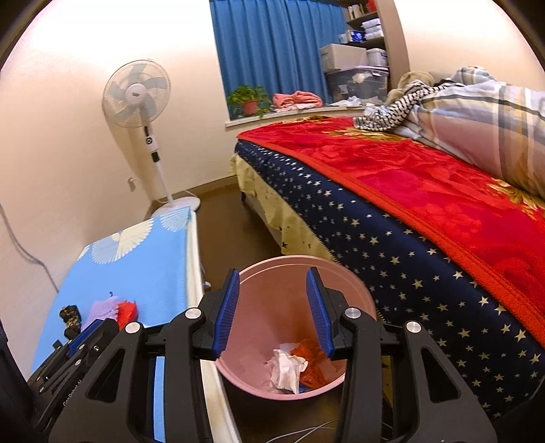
<question>Report the depth value at the white pedestal fan located at (136,95). Roughly is fine. Answer in a sentence.</question>
<answer>I'd estimate 816 millimeters.</answer>
<question>Can you tell if the bed located at (425,211) is closer to the camera than the pink bin located at (258,286)?</question>
<answer>Yes</answer>
<question>Tell me how far into the scene the orange-red wrapper located at (315,361) sits, measured from the camera. Roughly is fine. Tell me briefly.</question>
<answer>Depth: 391 millimeters.</answer>
<question>How far is the bed located at (425,211) to the pink bin located at (258,286)? Roughly is fine. Tell me briefly.</question>
<answer>approx 301 millimeters</answer>
<question>Depth check: is point (264,91) in front of point (286,267) from the camera's point of view?</question>
<answer>No</answer>
